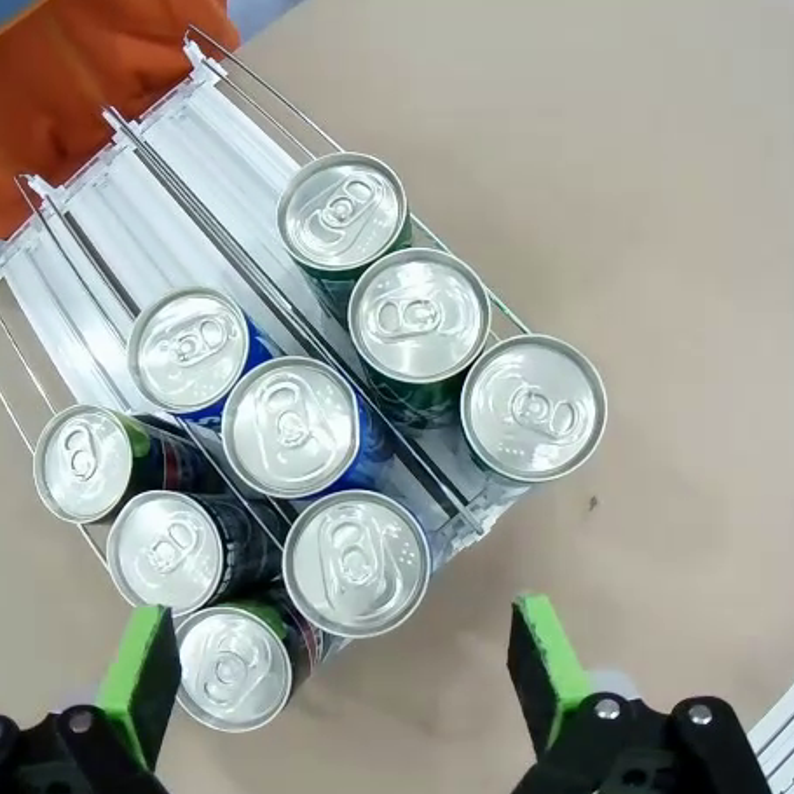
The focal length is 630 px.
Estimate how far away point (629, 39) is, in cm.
37.8
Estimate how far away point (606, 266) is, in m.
0.36
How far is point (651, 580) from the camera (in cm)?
32.5
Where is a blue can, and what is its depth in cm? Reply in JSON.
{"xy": [196, 342], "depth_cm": 23.7}
